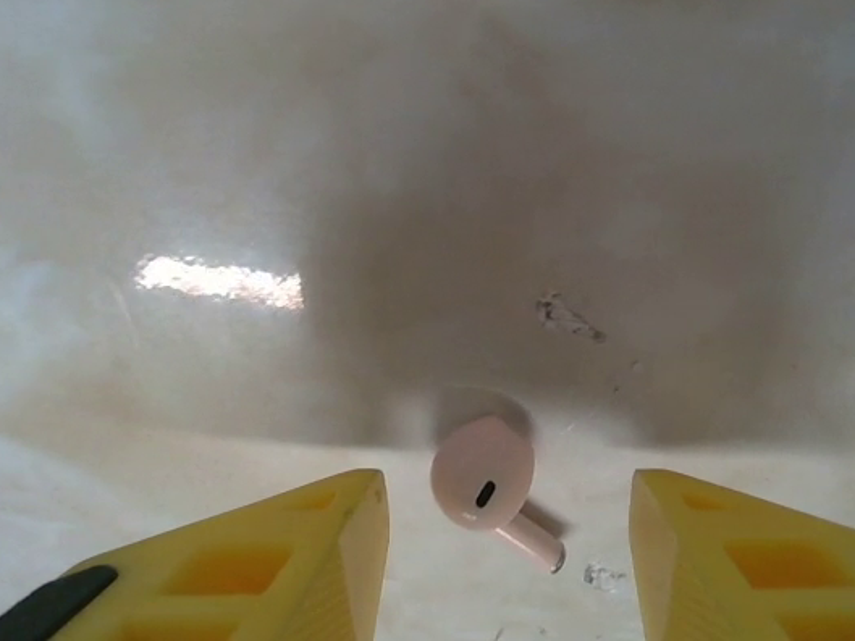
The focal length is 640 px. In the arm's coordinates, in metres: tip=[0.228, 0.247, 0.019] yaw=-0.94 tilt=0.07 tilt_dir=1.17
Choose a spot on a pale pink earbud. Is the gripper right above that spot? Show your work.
Pale pink earbud: at (482, 470)
Spot straight below the gripper: (510, 498)
Error right in the image ≈ -0.004 m
Error up in the image ≈ 0.003 m
Image right, in the arm's axes = (cos(yaw), sin(yaw)) = (cos(-0.94), sin(-0.94)) = (0.590, -0.808)
Image up, in the arm's axes = (-sin(yaw), cos(yaw)) = (0.808, 0.590)
Move = error right × image right + error up × image up = -0.004 × (0.590, -0.808) + 0.003 × (0.808, 0.590) = (0.000, 0.005) m
Goal = tip + move = (0.228, 0.247) + (0.000, 0.005) = (0.228, 0.252) m
Length of the move = √(0.000² + 0.005²) = 0.005 m
Lined up (within 0.02 m)? 0.005 < 0.02, so yes
